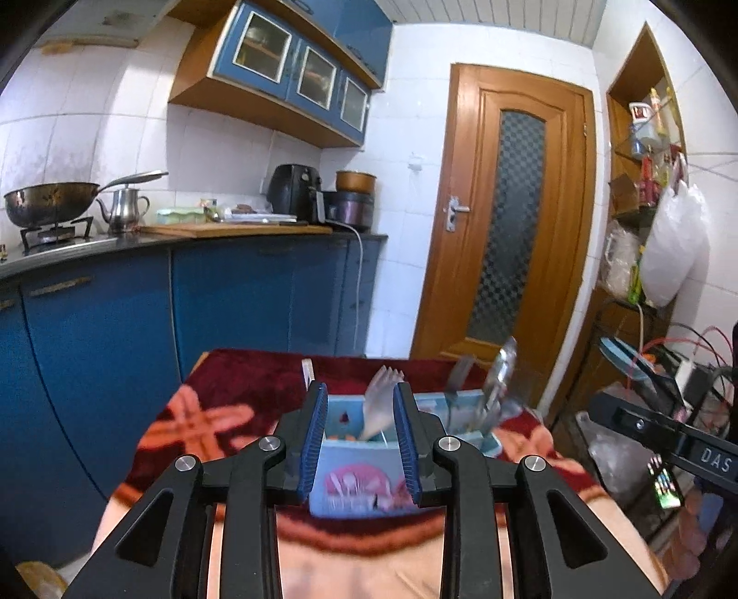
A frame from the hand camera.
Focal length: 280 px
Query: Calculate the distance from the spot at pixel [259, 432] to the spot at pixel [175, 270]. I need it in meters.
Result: 0.467 m
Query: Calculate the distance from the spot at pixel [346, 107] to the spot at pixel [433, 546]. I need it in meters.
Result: 1.694 m
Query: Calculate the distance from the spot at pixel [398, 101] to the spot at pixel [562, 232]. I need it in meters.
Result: 1.199 m
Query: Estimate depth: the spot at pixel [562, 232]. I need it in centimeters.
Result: 115.9 cm
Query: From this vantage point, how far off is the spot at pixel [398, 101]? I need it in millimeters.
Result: 1346 mm
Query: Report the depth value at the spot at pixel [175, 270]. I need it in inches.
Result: 22.0 in
